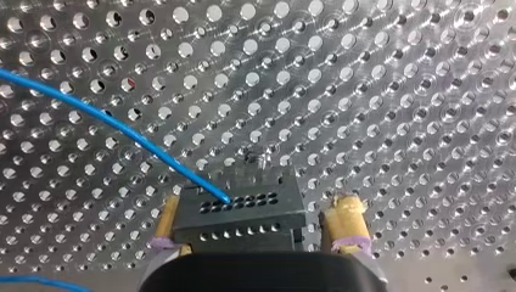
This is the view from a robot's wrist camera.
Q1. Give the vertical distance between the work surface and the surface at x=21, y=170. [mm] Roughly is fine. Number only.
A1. 0

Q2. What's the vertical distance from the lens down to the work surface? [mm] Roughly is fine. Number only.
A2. 232

